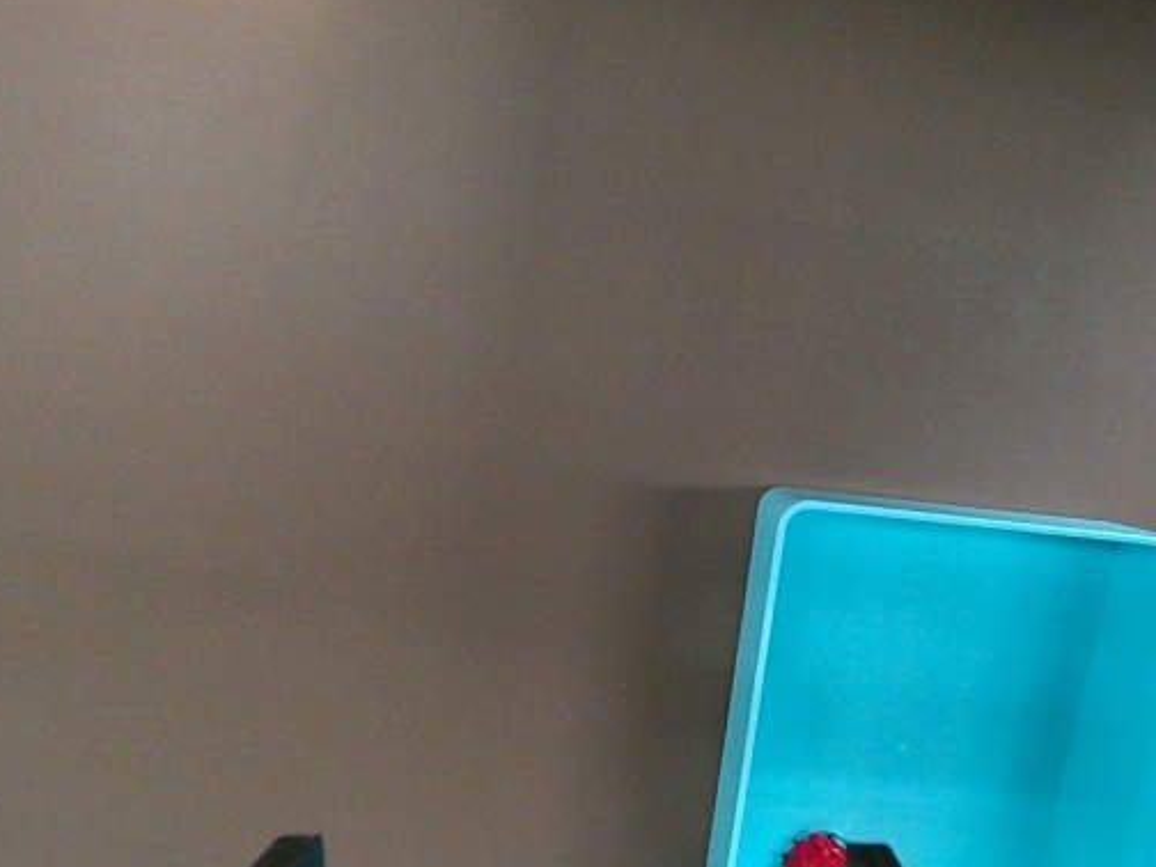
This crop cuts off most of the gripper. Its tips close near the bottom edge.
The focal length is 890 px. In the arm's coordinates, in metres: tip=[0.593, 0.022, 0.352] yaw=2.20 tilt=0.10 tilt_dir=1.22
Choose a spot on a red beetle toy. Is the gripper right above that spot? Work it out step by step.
Red beetle toy: pixel (815, 863)
Going straight down, the gripper lands at: (591, 523)
Offset right in the picture ≈ 0.133 m
Offset up in the picture ≈ -0.217 m
Picture right, in the arm's axes = (cos(yaw), sin(yaw)) = (cos(2.20), sin(2.20)) = (-0.589, 0.808)
Picture up, in the arm's axes = (-sin(yaw), cos(yaw)) = (-0.808, -0.589)
Move = offset right · picture right + offset up · picture up = 0.133 · (-0.589, 0.808) + (-0.217) · (-0.808, -0.589) = (0.097, 0.235) m
Goal = tip + move = (0.593, 0.022) + (0.097, 0.235) = (0.690, 0.257) m
Length of the move = √(0.097² + 0.235²) = 0.254 m
Lined up (within 0.02 m)? 0.254 ≥ 0.02, so no
